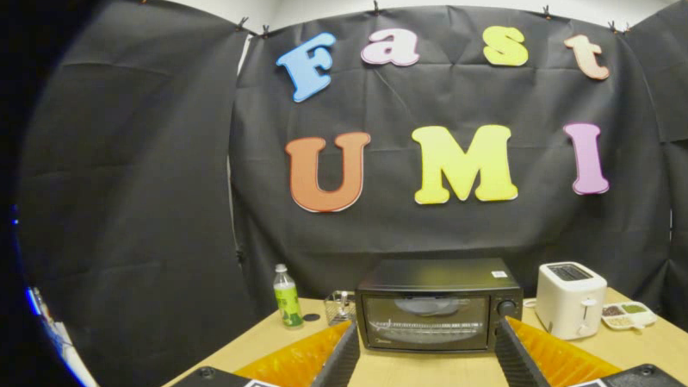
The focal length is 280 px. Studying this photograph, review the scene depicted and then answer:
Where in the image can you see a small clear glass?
[340, 305]

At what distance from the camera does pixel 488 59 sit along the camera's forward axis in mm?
880

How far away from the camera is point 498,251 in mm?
777

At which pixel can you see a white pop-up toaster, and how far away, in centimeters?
[569, 298], 38.6 centimeters

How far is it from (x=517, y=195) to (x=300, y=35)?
48.12 inches

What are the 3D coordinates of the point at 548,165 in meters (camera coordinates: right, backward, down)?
(0.673, -0.763, -0.128)

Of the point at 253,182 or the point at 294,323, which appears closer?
the point at 294,323

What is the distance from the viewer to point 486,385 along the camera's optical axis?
0.334 metres

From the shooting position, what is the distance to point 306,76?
109.3 centimetres

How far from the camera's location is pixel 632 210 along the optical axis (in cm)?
61.5

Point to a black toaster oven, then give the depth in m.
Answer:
[436,305], 0.456 m

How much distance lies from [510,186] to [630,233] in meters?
0.544

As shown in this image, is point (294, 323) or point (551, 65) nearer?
point (294, 323)

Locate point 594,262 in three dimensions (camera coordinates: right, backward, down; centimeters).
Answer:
(85.8, -66.5, 26.5)

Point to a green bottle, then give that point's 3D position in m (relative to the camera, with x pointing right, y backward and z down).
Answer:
[288,296], at (-0.162, -0.700, 0.304)

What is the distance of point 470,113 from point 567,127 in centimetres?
36.3

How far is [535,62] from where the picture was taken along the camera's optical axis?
0.815 m

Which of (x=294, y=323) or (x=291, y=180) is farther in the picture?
(x=291, y=180)

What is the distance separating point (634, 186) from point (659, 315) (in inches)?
26.76

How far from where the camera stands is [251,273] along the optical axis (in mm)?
1100

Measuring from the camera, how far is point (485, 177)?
33.12 inches
